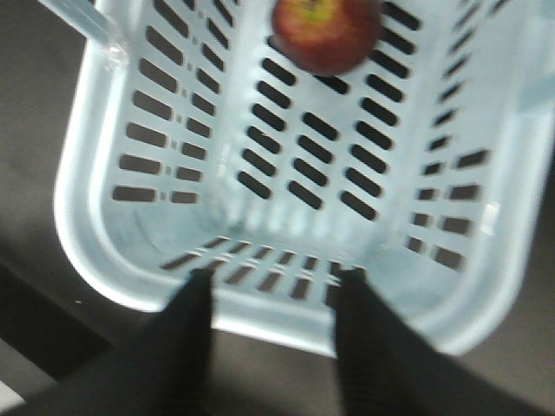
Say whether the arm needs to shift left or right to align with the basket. Left.
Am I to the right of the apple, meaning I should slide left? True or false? False.
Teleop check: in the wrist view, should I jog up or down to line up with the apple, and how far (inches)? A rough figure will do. Up by 3 inches.
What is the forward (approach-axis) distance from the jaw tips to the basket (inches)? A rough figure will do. Approx. 8 inches.
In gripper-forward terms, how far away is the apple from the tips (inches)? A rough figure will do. Approx. 7 inches.
